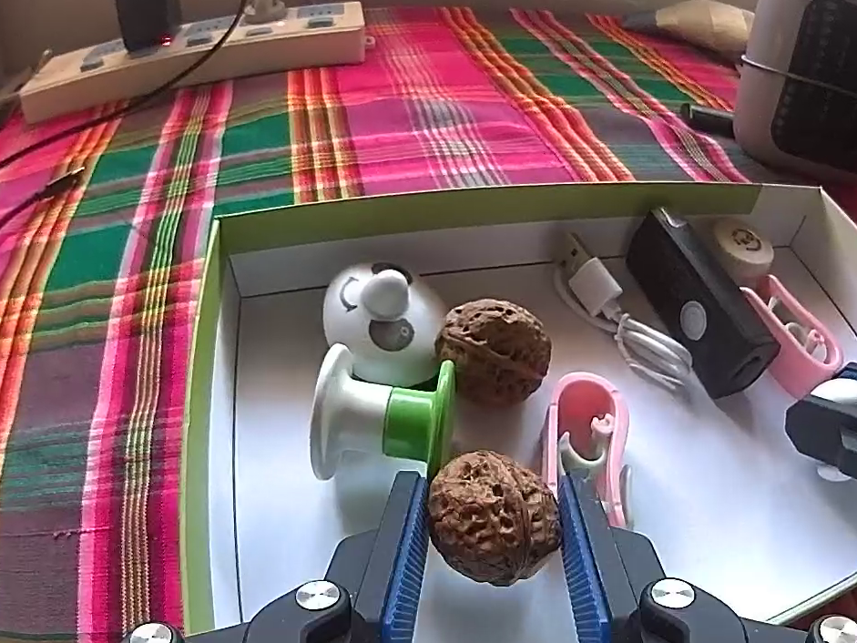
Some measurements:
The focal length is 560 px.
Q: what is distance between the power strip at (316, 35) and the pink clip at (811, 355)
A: 32.7 cm
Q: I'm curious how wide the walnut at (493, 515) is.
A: 2.8 cm
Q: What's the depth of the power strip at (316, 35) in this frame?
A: 30.7 cm
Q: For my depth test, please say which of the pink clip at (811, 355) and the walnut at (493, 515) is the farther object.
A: the pink clip
